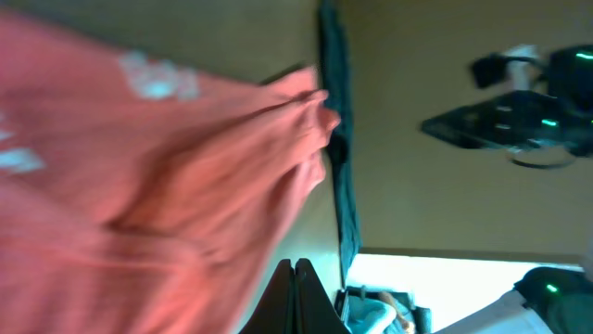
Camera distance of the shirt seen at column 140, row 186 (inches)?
5.8 inches.
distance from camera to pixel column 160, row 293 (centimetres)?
14.4 centimetres.
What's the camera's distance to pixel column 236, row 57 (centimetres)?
28.4 centimetres.
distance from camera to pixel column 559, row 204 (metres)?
0.812 metres.
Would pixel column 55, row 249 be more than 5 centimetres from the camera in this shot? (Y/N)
Y.
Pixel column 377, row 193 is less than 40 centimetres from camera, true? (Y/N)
N.
